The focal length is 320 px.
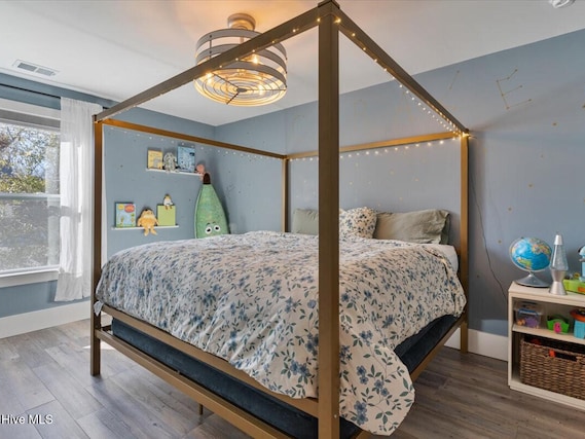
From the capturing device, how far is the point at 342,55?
243cm

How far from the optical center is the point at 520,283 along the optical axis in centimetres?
207

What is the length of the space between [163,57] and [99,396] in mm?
2351

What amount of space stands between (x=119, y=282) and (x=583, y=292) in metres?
2.68

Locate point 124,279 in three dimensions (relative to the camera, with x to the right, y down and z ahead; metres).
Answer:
(-0.99, 0.35, 1.88)

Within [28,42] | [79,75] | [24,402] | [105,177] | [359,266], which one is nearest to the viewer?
[359,266]

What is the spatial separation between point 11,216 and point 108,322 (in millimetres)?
1283

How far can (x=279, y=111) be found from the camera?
377 centimetres

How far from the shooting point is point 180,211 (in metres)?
4.10

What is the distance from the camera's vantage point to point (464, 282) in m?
2.47

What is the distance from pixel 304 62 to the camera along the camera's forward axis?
2.51 meters

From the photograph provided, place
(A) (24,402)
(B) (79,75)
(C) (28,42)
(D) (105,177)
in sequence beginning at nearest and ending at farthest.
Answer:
(A) (24,402), (C) (28,42), (B) (79,75), (D) (105,177)

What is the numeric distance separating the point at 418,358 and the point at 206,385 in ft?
3.46

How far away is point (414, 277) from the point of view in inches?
65.2

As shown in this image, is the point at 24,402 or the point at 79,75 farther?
the point at 79,75

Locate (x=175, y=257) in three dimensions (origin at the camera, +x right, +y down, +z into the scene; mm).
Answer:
(-621, 201, 1692)

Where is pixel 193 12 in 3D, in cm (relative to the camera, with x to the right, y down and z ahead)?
(-58, -121, 187)

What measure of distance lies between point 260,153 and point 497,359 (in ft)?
8.57

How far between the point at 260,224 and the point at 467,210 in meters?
2.30

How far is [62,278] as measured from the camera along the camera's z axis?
3.02 meters

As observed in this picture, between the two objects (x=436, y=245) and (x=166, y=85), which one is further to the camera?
(x=436, y=245)

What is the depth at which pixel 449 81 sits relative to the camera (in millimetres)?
2626

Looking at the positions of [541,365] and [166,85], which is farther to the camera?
[541,365]
